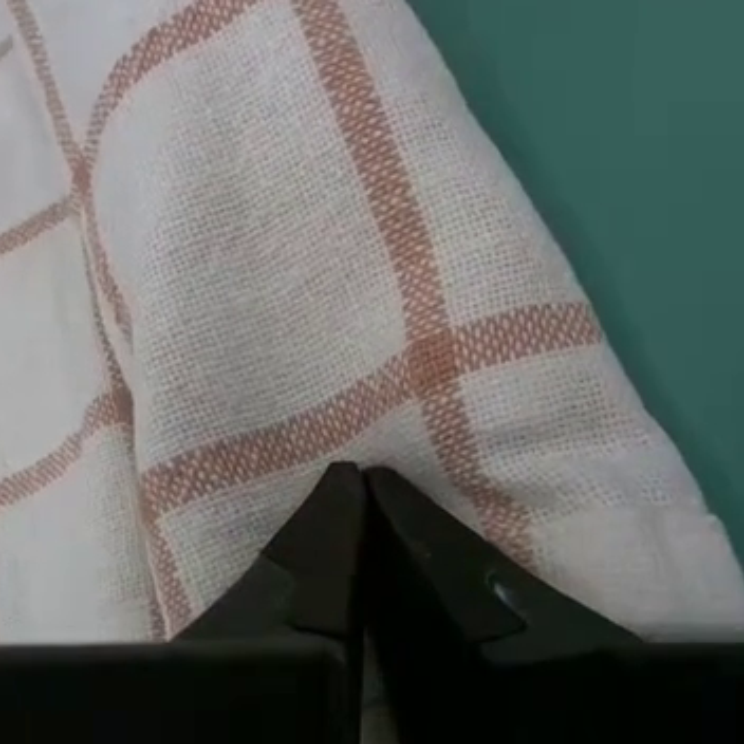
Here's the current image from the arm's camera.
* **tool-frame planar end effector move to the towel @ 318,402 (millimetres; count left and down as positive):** (8, -15)
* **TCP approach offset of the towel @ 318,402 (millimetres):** 7
